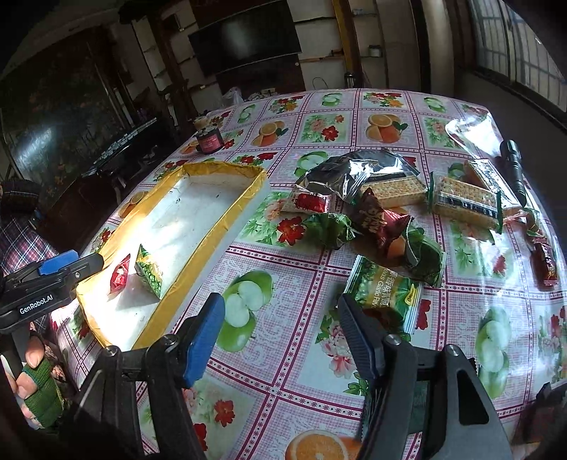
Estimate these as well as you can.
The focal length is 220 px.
distance from the green packet at (392, 296) to the green snack pack at (331, 227) is roughly 3.3 inches
The green snack pack at (331, 227) measures 1.5 inches across.
The distance between the lens and the green snack pack at (331, 227) is 7.8 inches.
